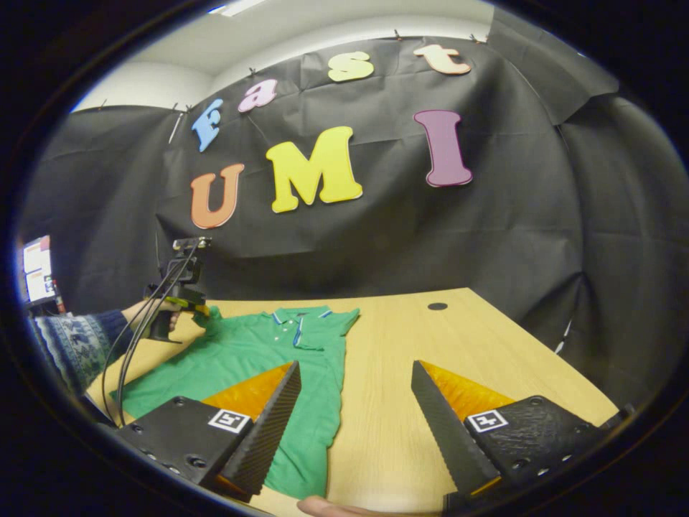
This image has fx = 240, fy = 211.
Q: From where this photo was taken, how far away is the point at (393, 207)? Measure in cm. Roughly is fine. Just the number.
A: 68
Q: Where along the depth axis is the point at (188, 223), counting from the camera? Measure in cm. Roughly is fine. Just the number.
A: 90
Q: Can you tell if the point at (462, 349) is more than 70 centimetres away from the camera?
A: Nope
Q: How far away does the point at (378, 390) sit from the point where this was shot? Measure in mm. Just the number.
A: 276
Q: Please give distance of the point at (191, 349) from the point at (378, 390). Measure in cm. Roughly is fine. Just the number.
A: 44
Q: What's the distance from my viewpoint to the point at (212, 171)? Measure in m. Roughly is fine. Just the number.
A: 0.87
